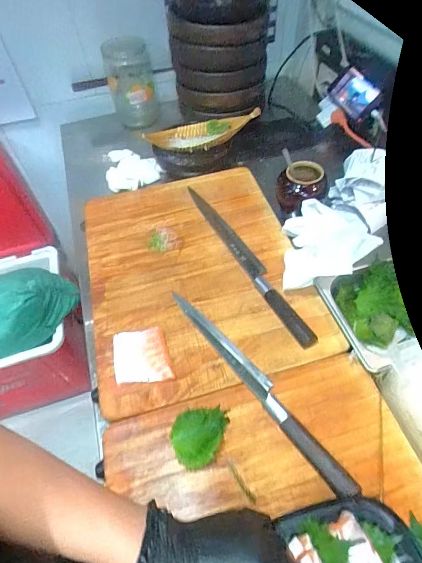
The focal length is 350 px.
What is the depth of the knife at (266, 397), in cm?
49.5
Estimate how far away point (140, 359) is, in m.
0.517
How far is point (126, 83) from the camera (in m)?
0.953
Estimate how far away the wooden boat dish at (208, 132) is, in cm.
85.3
